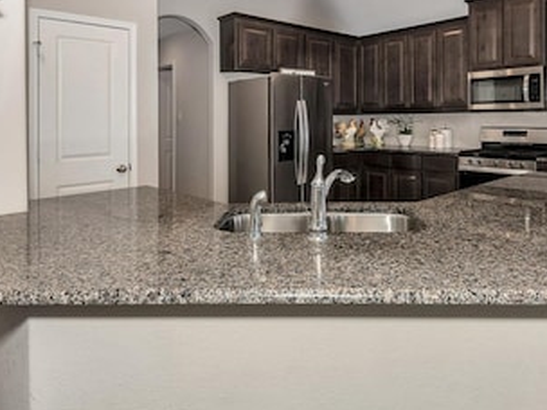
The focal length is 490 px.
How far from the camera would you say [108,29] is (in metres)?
3.68

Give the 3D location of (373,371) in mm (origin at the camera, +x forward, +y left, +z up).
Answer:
(1234, -244, -389)

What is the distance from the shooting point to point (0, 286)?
1.17 metres

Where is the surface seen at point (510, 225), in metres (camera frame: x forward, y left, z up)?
(1.61, -0.79, -0.06)

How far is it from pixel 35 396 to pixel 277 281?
2.24 ft

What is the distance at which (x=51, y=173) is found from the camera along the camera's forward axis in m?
3.57

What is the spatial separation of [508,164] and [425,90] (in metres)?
1.24

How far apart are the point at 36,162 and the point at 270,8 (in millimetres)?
3327

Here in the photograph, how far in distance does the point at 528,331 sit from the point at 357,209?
93 centimetres

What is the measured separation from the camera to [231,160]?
17.3 feet

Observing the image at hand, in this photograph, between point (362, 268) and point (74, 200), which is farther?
point (74, 200)

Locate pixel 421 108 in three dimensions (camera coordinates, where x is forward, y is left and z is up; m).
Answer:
(4.97, -1.56, 1.02)

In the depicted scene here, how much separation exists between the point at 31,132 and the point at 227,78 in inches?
90.1

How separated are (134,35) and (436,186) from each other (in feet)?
9.90

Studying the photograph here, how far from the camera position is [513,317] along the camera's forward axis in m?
1.18

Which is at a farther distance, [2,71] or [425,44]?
[425,44]

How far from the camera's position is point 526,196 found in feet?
7.08

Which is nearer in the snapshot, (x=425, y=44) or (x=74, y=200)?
(x=74, y=200)

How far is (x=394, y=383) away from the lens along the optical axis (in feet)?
4.05

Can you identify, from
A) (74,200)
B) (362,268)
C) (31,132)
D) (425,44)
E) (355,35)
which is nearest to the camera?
(362,268)

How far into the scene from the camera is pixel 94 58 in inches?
143

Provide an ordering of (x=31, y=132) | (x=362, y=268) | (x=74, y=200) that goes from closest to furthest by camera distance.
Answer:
1. (x=362, y=268)
2. (x=74, y=200)
3. (x=31, y=132)

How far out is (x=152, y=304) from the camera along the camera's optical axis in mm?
1198
